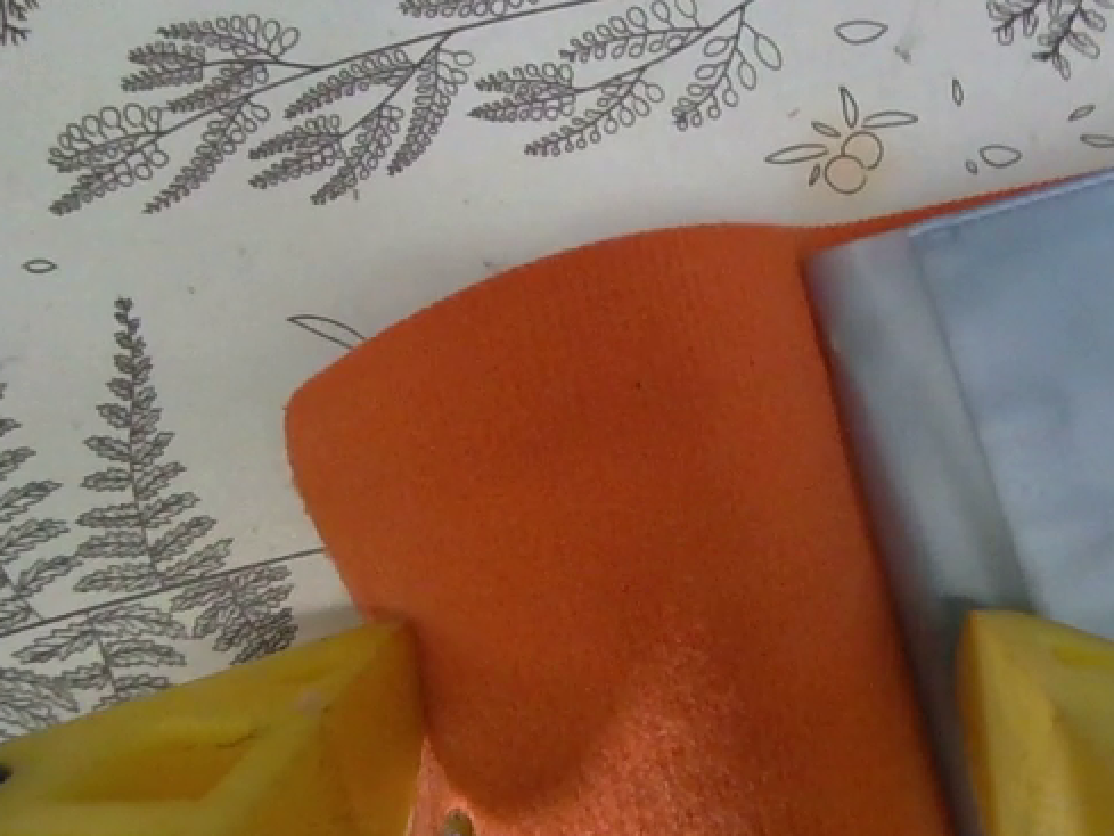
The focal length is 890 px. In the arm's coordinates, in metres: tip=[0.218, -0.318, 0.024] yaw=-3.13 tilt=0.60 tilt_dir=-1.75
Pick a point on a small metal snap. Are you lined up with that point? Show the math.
Small metal snap: pixel (456, 832)
Going straight down, the gripper lands at: (692, 663)
Offset right in the picture ≈ -0.025 m
Offset up in the picture ≈ -0.017 m
Picture right, in the arm's axes = (cos(yaw), sin(yaw)) = (cos(-3.13), sin(-3.13)) = (-1.000, -0.012)
Picture up, in the arm's axes = (-sin(yaw), cos(yaw)) = (0.012, -1.000)
Move = offset right × picture right + offset up × picture up = -0.025 × (-1.000, -0.012) + (-0.017) × (0.012, -1.000) = (0.025, 0.017) m
Target = tip + move = (0.218, -0.318) + (0.025, 0.017) = (0.243, -0.301) m
Distance to move = √(0.025² + 0.017²) = 0.030 m
Lined up (within 0.02 m)? 0.030 ≥ 0.02, so no
